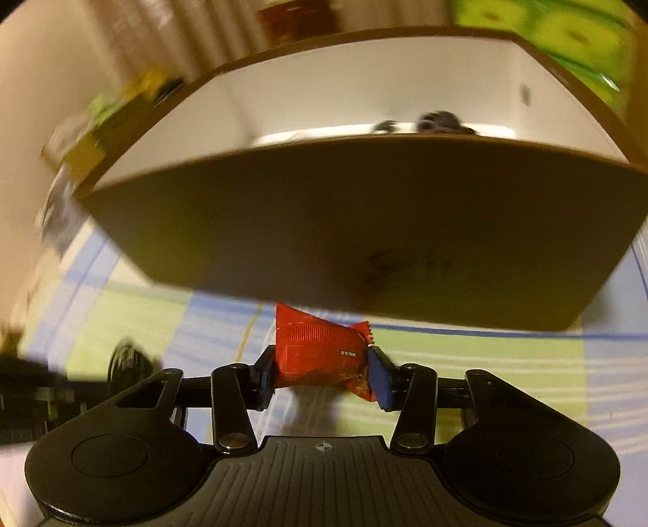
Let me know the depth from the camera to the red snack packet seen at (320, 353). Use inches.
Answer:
about 4.5 inches
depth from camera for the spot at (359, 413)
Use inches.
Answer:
about 5.8 inches
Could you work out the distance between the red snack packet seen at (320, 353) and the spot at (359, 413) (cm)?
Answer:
about 5.6 centimetres
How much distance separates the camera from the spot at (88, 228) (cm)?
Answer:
about 38.1 centimetres
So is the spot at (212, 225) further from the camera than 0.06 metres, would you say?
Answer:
yes
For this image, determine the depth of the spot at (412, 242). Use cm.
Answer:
about 11.9 centimetres
